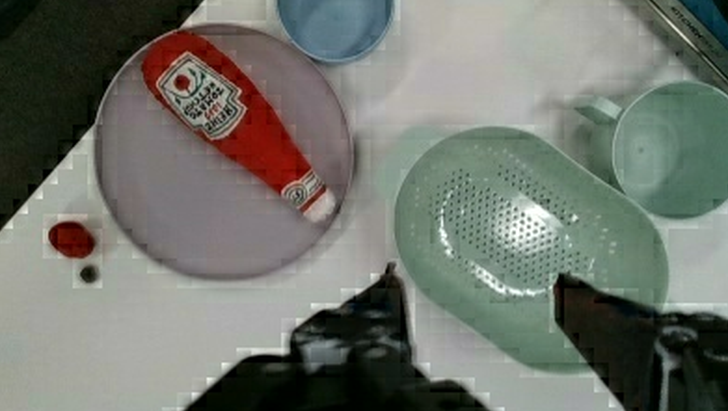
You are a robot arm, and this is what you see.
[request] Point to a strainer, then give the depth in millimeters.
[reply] (527, 242), 560 millimeters
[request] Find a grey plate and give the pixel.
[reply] (172, 188)
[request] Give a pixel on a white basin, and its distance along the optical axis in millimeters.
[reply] The camera can't see the white basin from here.
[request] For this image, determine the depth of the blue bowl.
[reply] Somewhere near 567 millimeters.
